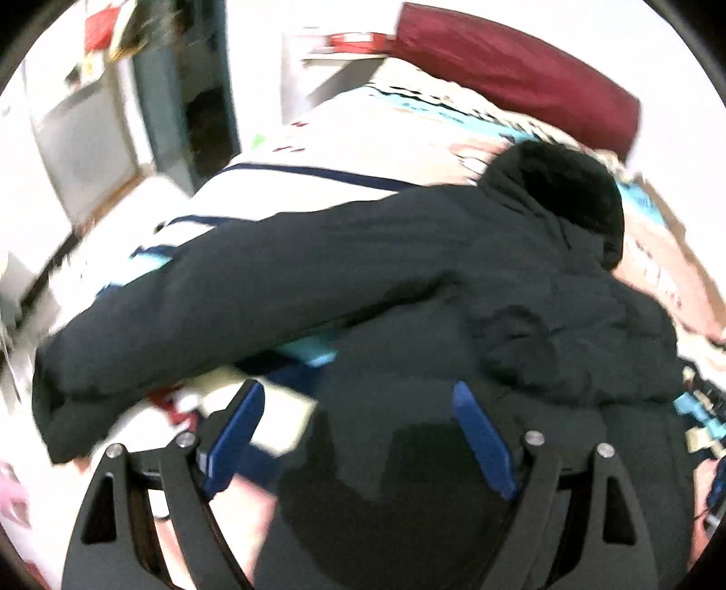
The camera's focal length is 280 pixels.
<question>How far off is the point at (194,474) from whoever took this picture, in centimeters?</question>
<answer>5.7 cm</answer>
<question>How far off is the big black hooded puffer jacket located at (453,282) from whoever took this picture, in centimeters?</question>
<answer>24.7 cm</answer>
<question>How far off is the point at (327,214) from whoever took this picture, in centimeters?</question>
<answer>25.2 cm</answer>
<question>How far off is the point at (207,338) from whoever took this picture, in centimeters?</question>
<answer>16.7 cm</answer>
